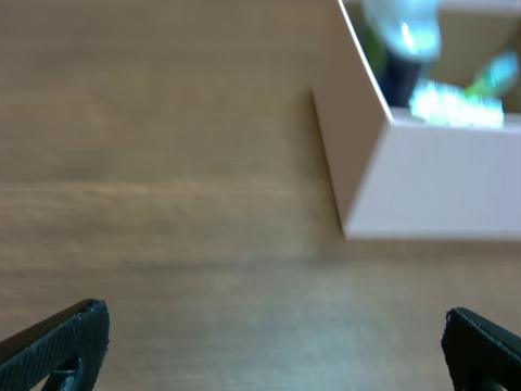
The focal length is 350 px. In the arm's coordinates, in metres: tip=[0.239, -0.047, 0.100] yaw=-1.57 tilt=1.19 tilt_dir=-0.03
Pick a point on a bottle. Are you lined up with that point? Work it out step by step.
Bottle: at (399, 32)
Going straight down, the gripper lands: below the image
Error right in the image ≈ 0.084 m
Error up in the image ≈ 0.202 m
Image right, in the arm's axes = (cos(yaw), sin(yaw)) = (cos(-1.57), sin(-1.57)) = (0.001, -1.000)
Image up, in the arm's axes = (-sin(yaw), cos(yaw)) = (1.000, 0.001)
Move = error right × image right + error up × image up = 0.084 × (0.001, -1.000) + 0.202 × (1.000, 0.001) = (0.202, -0.084) m
Goal = tip + move = (0.239, -0.047) + (0.202, -0.084) = (0.441, -0.131) m
Distance to move = √(0.202² + (-0.084)²) = 0.219 m
Lined up (within 0.02 m)? 0.219 ≥ 0.02, so no
